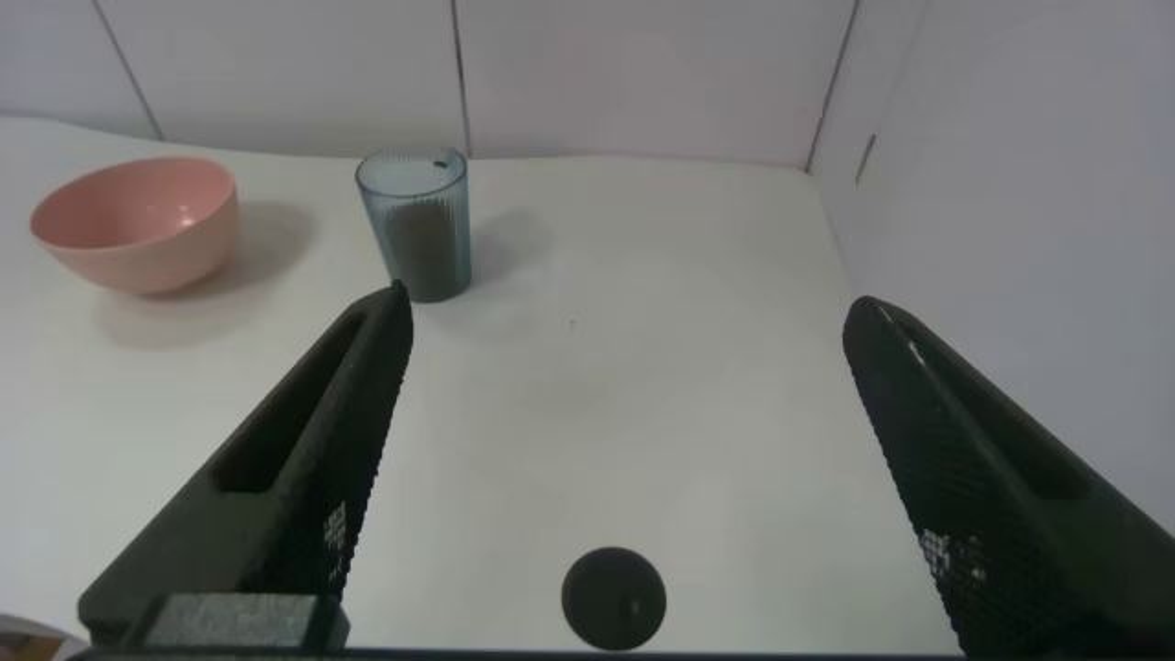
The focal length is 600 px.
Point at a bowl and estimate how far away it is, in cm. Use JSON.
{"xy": [136, 219], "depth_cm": 53.8}
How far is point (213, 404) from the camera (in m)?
0.42
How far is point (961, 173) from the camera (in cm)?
38.8
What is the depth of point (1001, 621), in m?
0.08
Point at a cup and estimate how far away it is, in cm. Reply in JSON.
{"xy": [414, 223], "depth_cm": 44.6}
